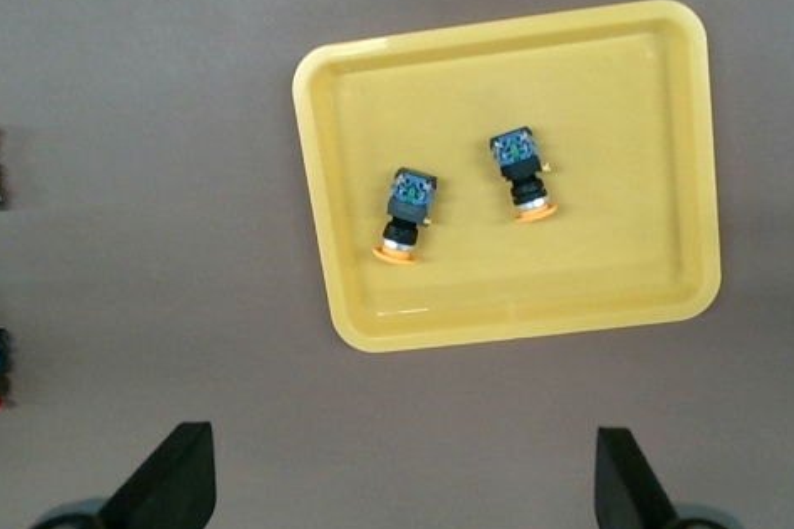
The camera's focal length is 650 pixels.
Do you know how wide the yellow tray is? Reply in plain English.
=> The yellow tray has a width of 0.333 m.
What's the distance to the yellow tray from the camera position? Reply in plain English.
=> The distance between the camera and the yellow tray comes out to 0.549 m.
